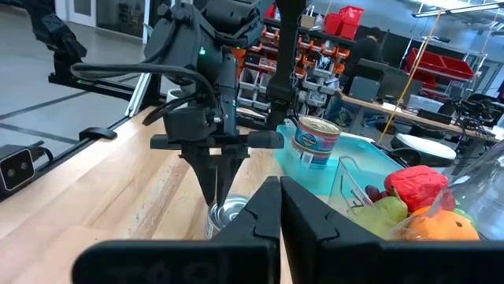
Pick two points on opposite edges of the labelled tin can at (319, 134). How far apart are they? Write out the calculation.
Actual size ≈ 7.6 cm
Endpoints: (297, 128), (336, 140)
Size in the image = √((336 - 297)² + (140 - 128)²) = 41 px
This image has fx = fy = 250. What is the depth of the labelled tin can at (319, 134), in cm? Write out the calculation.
Depth = focal length × actual size / size in the image = 250 × 7.6 / 41 = 46.3 cm
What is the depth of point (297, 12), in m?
0.545
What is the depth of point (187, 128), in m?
0.281
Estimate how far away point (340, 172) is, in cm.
37.9
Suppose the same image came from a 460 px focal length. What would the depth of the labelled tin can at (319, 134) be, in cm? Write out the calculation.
Depth = focal length × actual size / size in the image = 460 × 7.6 / 41 = 85.3 cm
